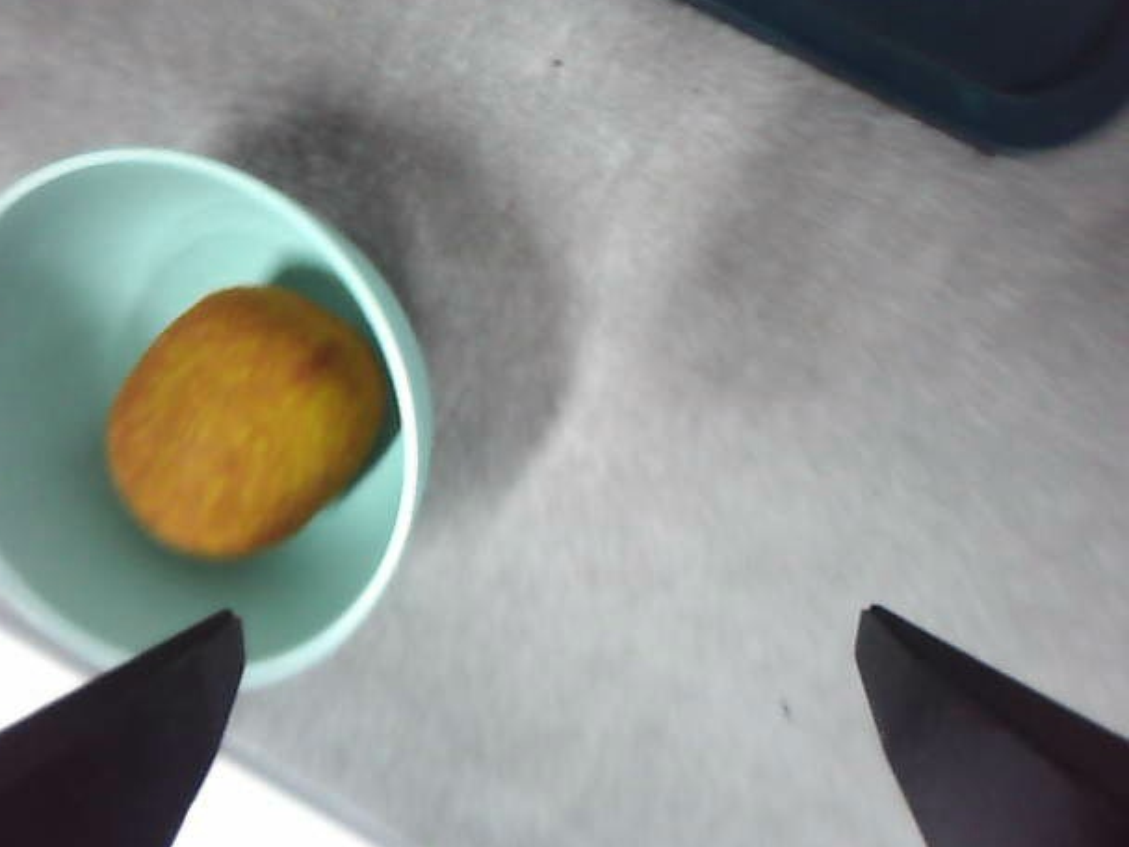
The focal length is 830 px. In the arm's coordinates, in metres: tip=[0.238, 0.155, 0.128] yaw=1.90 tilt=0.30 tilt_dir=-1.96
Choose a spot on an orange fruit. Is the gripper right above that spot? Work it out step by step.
Orange fruit: at (242, 418)
Going straight down, the gripper lands at: (640, 477)
Error right in the image ~ -0.088 m
Error up in the image ~ 0.018 m
Image right, in the arm's axes = (cos(yaw), sin(yaw)) = (cos(1.90), sin(1.90)) = (-0.323, 0.946)
Image up, in the arm's axes = (-sin(yaw), cos(yaw)) = (-0.946, -0.323)
Move = error right * image right + error up * image up = -0.088 * (-0.323, 0.946) + 0.018 * (-0.946, -0.323) = (0.011, -0.089) m
Goal = tip + move = (0.238, 0.155) + (0.011, -0.089) = (0.249, 0.066) m
Distance to move = sqrt(0.011**2 + (-0.089)**2) = 0.090 m
Lined up (within 0.02 m)? 0.090 >= 0.02, so no
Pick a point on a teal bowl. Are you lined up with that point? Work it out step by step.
Teal bowl: at (52, 234)
Going straight down, the gripper lands at: (640, 477)
Error right in the image ~ -0.132 m
Error up in the image ~ 0.060 m
Image right, in the arm's axes = (cos(yaw), sin(yaw)) = (cos(1.90), sin(1.90)) = (-0.323, 0.946)
Image up, in the arm's axes = (-sin(yaw), cos(yaw)) = (-0.946, -0.323)
Move = error right * image right + error up * image up = -0.132 * (-0.323, 0.946) + 0.060 * (-0.946, -0.323) = (-0.014, -0.144) m
Goal = tip + move = (0.238, 0.155) + (-0.014, -0.144) = (0.224, 0.011) m
Distance to move = sqrt((-0.014)**2 + (-0.144)**2) = 0.145 m
Lined up (within 0.02 m)? 0.145 >= 0.02, so no
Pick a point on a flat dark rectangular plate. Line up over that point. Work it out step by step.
Flat dark rectangular plate: at (953, 54)
Going straight down, the gripper lands at: (640, 477)
Error right in the image ~ 0.067 m
Error up in the image ~ 0.103 m
Image right, in the arm's axes = (cos(yaw), sin(yaw)) = (cos(1.90), sin(1.90)) = (-0.323, 0.946)
Image up, in the arm's axes = (-sin(yaw), cos(yaw)) = (-0.946, -0.323)
Move = error right * image right + error up * image up = 0.067 * (-0.323, 0.946) + 0.103 * (-0.946, -0.323) = (-0.119, 0.030) m
Goal = tip + move = (0.238, 0.155) + (-0.119, 0.030) = (0.119, 0.185) m
Distance to move = sqrt((-0.119)**2 + 0.030**2) = 0.123 m
Already lined up (within 0.02 m)? 0.123 >= 0.02, so no
